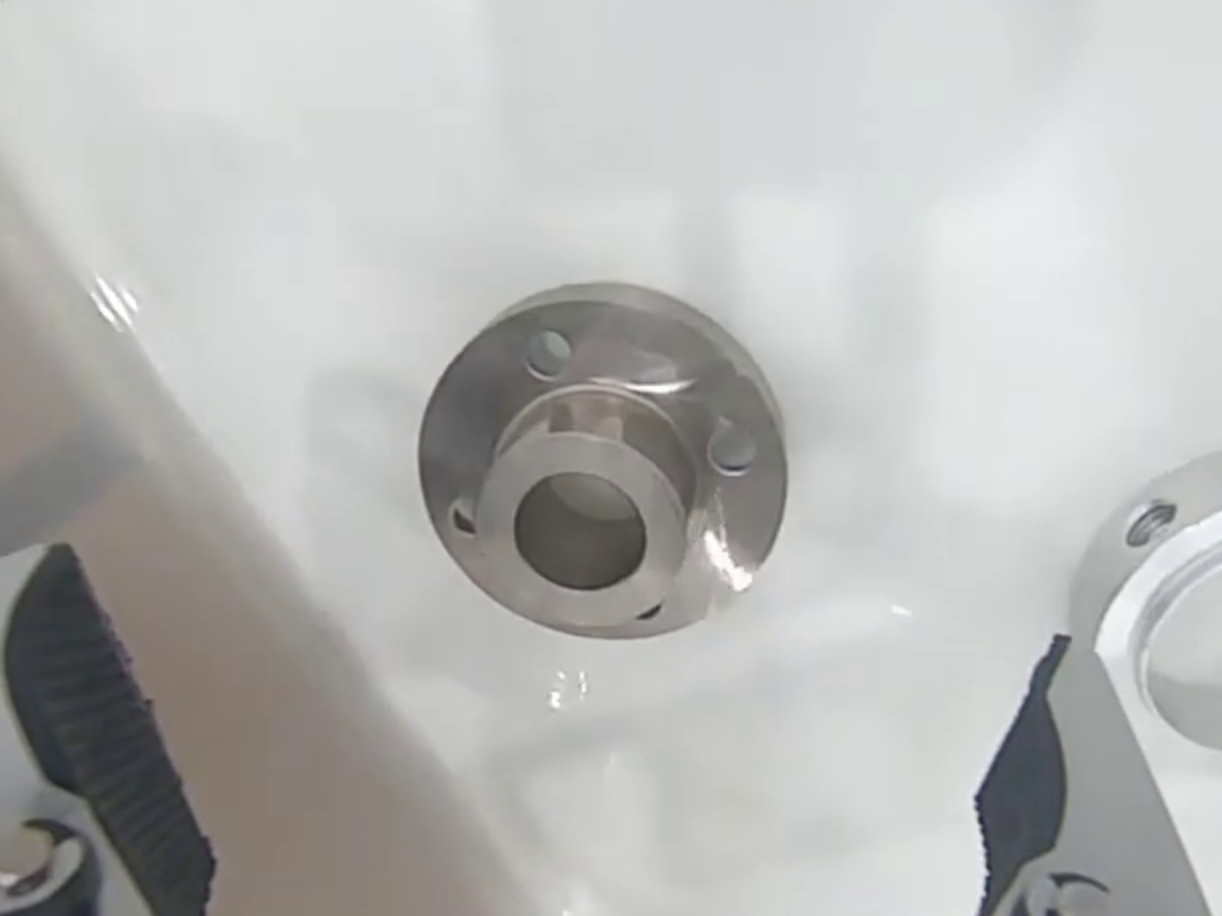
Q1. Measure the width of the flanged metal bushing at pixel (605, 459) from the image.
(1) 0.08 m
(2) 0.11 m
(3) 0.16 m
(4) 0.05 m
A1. (4) 0.05 m

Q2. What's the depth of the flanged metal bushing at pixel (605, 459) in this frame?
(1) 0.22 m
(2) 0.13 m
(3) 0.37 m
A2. (2) 0.13 m

